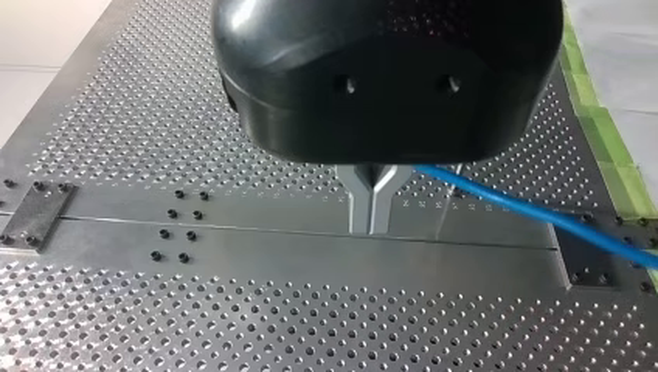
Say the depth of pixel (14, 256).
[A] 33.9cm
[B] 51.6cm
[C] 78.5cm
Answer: [B] 51.6cm
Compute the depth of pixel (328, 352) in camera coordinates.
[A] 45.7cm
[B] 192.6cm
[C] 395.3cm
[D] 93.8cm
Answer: [A] 45.7cm
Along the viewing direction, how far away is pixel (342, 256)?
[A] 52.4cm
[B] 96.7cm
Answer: [A] 52.4cm
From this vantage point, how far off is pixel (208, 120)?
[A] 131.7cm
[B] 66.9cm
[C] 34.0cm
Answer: [B] 66.9cm
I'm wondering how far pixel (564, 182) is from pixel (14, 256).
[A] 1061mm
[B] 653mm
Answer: [B] 653mm
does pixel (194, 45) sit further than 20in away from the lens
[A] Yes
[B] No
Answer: [A] Yes
